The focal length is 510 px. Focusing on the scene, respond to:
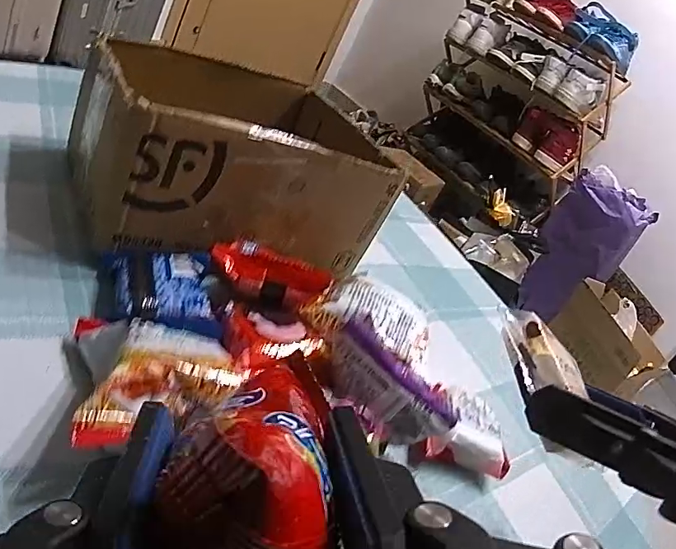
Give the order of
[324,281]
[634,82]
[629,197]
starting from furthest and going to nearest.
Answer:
[634,82]
[629,197]
[324,281]

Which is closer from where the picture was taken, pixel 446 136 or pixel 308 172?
pixel 308 172

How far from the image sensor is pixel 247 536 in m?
0.08

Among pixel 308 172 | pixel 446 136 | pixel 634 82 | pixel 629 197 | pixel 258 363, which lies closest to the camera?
pixel 258 363

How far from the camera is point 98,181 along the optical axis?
276mm

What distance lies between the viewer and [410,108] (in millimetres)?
2346

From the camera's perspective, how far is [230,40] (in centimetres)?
226.2

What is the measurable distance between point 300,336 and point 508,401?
21.7cm

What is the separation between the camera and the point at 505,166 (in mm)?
1807

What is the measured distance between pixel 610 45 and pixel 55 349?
1.69 m

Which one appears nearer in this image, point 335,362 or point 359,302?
point 335,362

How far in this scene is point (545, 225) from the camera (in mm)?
1568

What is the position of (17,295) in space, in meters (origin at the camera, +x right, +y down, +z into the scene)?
(-0.173, 0.011, 0.238)

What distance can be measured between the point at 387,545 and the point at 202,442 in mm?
40

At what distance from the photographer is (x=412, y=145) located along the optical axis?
1940 millimetres

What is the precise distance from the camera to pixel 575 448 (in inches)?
6.70

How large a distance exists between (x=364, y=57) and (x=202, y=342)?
264.1 centimetres

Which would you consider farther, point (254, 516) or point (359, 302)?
point (359, 302)

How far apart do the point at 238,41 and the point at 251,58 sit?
12.3 cm

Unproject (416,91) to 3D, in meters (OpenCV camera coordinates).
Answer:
(0.397, -0.863, 2.306)

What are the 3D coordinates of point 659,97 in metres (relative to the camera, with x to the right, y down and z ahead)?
(1.193, -0.626, 1.488)

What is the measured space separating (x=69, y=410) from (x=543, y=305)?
5.039ft

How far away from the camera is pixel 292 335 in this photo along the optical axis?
26.2cm
